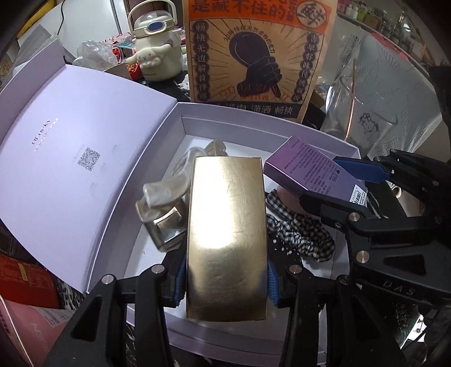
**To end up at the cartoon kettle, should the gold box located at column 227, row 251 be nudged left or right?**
left

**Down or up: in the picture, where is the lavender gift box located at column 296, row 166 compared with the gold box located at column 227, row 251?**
up

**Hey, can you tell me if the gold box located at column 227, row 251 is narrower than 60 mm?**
yep

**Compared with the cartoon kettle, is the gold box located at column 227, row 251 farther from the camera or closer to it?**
closer

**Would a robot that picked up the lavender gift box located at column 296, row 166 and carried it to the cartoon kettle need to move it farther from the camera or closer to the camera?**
farther

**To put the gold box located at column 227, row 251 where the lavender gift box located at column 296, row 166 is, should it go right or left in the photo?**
right

